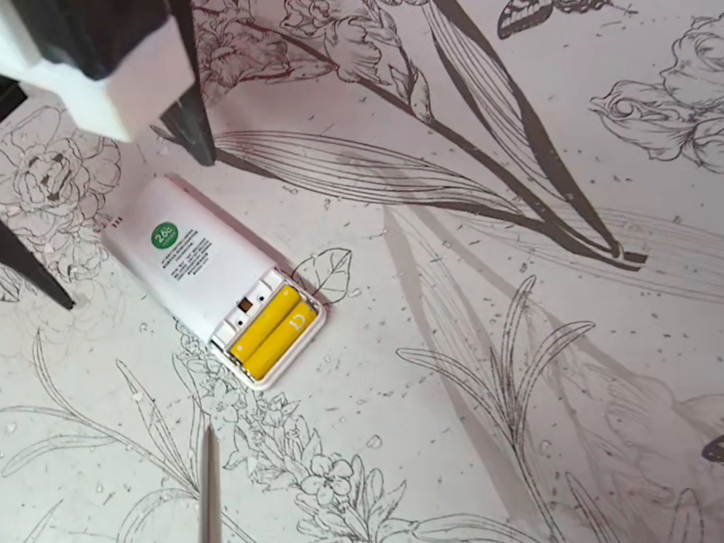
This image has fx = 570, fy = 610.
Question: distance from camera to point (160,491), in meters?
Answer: 0.26 m

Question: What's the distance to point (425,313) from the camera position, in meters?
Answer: 0.30 m

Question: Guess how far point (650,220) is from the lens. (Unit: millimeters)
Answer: 315 mm

